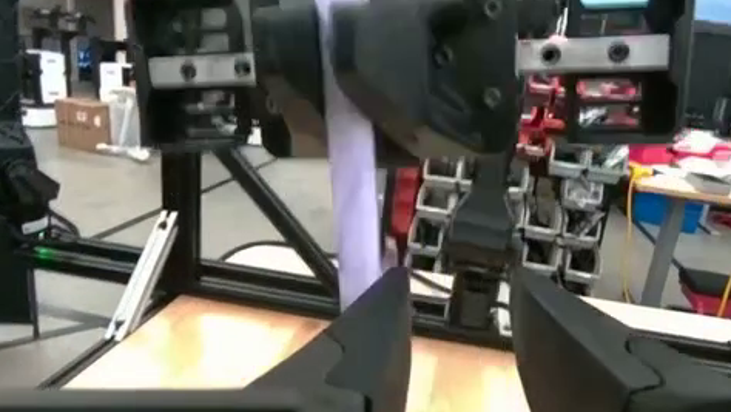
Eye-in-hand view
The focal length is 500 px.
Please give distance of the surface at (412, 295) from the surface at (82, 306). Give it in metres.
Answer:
~1.995 m
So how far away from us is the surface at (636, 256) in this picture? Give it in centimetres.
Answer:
~278.3 cm
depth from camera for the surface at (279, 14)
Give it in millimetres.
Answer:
~96 mm
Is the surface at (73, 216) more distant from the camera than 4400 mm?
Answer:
nope
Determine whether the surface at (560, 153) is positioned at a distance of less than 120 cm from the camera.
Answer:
nope
